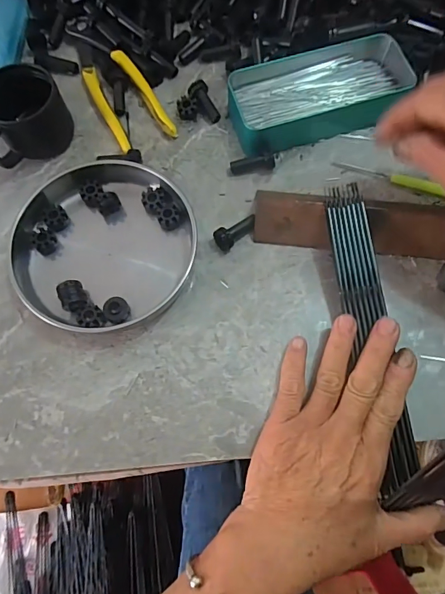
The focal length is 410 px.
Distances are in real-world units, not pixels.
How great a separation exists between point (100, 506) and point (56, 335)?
0.709 m

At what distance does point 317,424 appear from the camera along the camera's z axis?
0.270 m

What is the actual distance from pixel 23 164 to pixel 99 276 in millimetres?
137

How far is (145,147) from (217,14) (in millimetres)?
165

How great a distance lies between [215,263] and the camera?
33.4 cm

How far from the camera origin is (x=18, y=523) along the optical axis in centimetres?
98.5

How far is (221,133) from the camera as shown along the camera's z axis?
0.377m

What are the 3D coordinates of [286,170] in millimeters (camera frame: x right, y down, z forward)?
(56, -110, 362)

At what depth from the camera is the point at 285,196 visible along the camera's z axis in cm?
31.9

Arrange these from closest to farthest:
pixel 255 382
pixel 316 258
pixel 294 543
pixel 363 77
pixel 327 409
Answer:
pixel 294 543, pixel 327 409, pixel 255 382, pixel 316 258, pixel 363 77

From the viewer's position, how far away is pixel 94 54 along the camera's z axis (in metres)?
0.402

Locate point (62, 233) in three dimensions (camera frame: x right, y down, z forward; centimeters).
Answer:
(-13.6, -5.4, 35.4)

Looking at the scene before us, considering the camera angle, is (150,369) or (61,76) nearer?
(150,369)

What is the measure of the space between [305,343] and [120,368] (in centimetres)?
13.9

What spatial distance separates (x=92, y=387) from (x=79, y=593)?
2.634 ft

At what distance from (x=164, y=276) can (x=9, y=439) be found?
0.164 metres

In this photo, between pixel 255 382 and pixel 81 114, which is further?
pixel 81 114

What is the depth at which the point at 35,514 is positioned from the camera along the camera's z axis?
0.985m

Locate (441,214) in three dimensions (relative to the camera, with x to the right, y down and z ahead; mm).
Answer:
(166, -63, 313)

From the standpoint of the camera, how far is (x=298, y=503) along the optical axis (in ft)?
0.820

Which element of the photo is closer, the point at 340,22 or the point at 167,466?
the point at 167,466

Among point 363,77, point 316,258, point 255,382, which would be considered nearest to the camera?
point 255,382

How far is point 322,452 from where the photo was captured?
25.9cm
